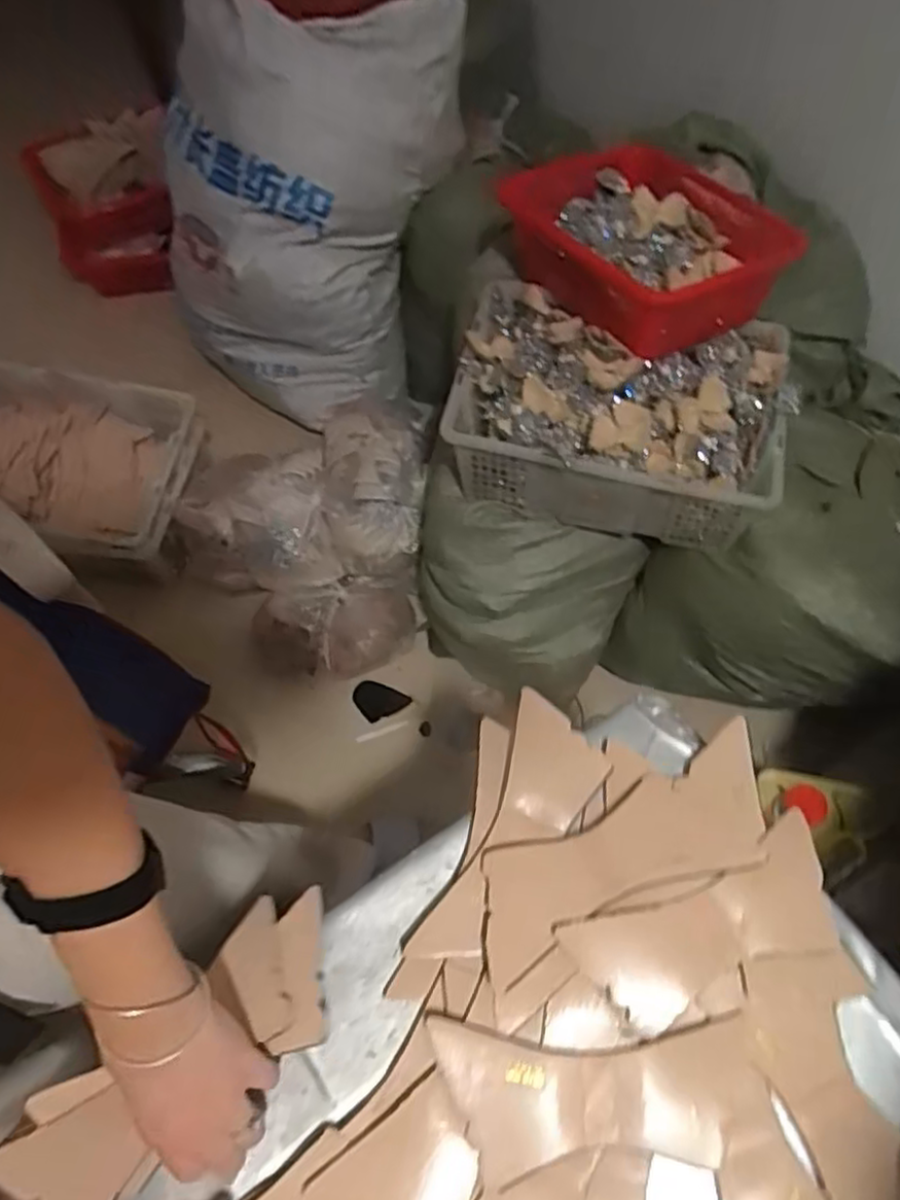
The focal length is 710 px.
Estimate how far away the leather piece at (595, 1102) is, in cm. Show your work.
Opposite edges: (447, 1090), (765, 1090)
Physical span ≈ 22.2 cm
Span in the image = 765 - 447 = 318 px
Depth = focal length · physical span / span in the image = 710 · 22.2 / 318 = 49.6 cm
